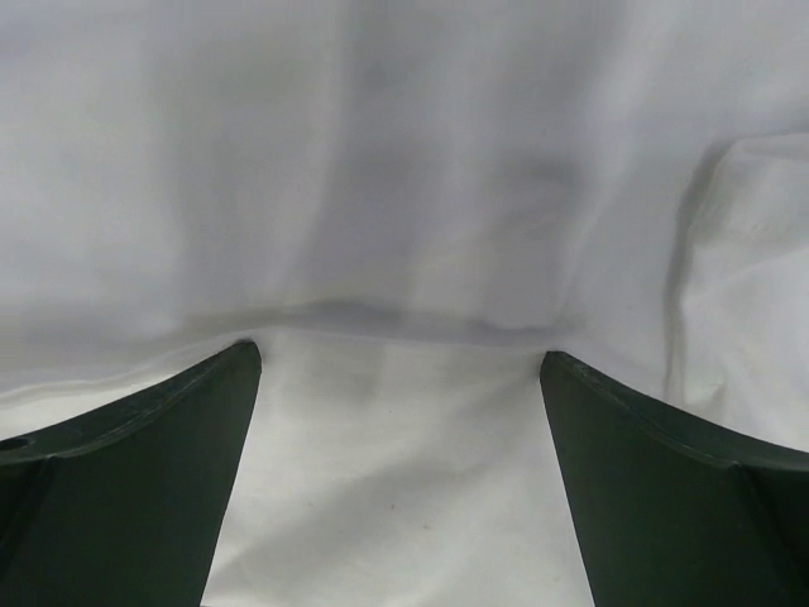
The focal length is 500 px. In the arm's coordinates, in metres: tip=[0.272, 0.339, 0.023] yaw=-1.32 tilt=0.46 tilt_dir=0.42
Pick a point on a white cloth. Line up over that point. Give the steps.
White cloth: pixel (459, 183)
Where the gripper would land: (397, 361)
Offset right in the picture ≈ 0.016 m
Offset up in the picture ≈ 0.054 m
Picture right, in the arm's axes = (cos(yaw), sin(yaw)) = (cos(-1.32), sin(-1.32)) = (0.248, -0.969)
Picture up, in the arm's axes = (-sin(yaw), cos(yaw)) = (0.969, 0.248)
Move = offset right * picture right + offset up * picture up = 0.016 * (0.248, -0.969) + 0.054 * (0.969, 0.248) = (0.056, -0.002) m
Goal = tip + move = (0.272, 0.339) + (0.056, -0.002) = (0.328, 0.337) m
Distance to move = sqrt(0.056^2 + (-0.002)^2) = 0.056 m
Lined up to begin with (within 0.02 m)? 0.056 >= 0.02, so no
